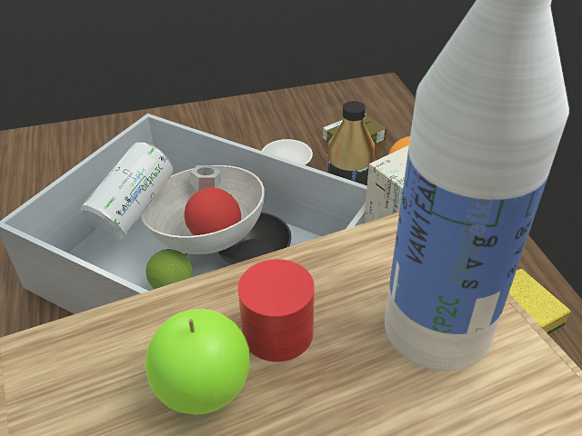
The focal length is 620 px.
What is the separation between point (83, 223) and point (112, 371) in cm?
54.7

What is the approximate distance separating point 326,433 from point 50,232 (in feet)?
2.016

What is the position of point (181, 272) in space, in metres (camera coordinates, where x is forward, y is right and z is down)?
(0.814, -0.145, 0.073)

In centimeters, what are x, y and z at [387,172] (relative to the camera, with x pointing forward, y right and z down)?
(72.7, 11.4, -5.4)

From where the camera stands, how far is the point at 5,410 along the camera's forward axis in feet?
1.295

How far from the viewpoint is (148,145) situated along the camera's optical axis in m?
0.818

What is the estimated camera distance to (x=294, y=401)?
39.7 cm

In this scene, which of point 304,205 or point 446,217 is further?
point 304,205

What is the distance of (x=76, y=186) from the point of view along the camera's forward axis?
34.73 inches

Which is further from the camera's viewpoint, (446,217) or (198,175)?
(198,175)

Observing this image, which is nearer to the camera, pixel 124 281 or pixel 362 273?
pixel 362 273

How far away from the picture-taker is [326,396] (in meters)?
0.400

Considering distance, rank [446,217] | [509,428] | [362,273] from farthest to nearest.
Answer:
[362,273]
[509,428]
[446,217]

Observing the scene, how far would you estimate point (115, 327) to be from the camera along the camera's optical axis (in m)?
0.444

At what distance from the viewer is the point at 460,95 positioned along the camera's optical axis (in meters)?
0.292

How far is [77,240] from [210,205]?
0.802ft

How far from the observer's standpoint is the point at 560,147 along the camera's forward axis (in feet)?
8.358

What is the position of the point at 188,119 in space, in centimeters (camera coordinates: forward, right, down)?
(119.0, -19.7, -19.0)

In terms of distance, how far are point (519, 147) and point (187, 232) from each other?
65.0 centimetres

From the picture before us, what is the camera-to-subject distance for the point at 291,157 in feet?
3.563

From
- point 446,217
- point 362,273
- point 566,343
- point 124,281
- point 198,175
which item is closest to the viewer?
point 446,217

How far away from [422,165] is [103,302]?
544 millimetres

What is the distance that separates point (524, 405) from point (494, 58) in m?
0.230
